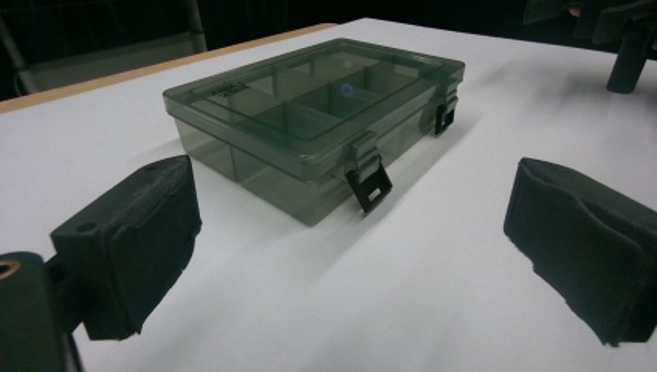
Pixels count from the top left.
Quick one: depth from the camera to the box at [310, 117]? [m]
0.211 m
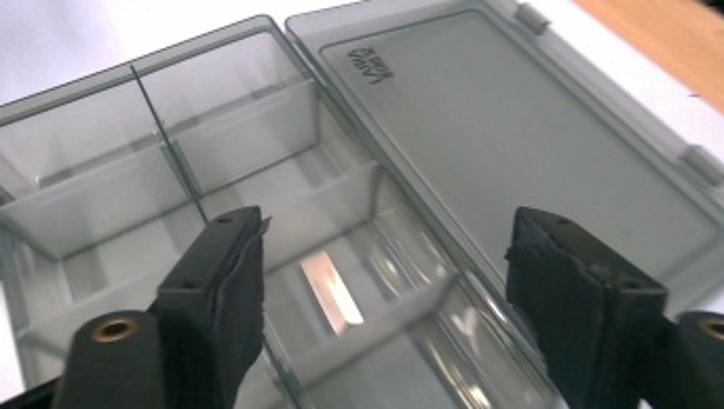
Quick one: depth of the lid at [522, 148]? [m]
0.225 m
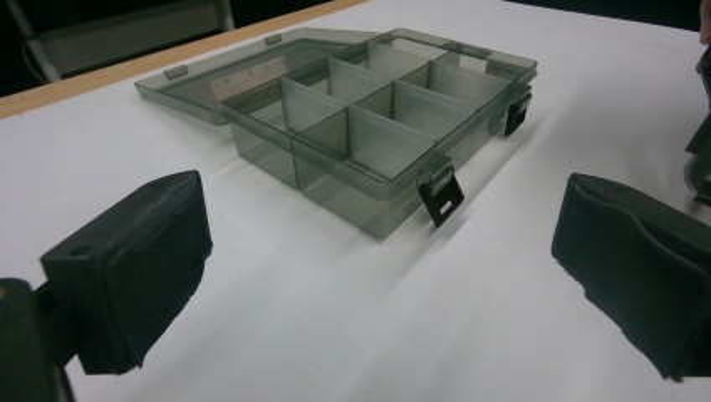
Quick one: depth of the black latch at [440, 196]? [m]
0.195 m
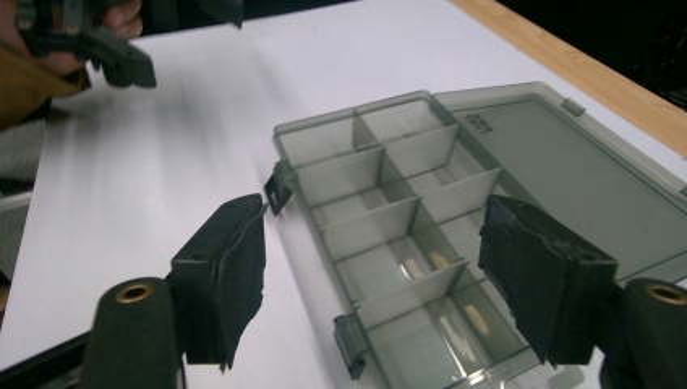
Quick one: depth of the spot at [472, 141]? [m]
0.251 m
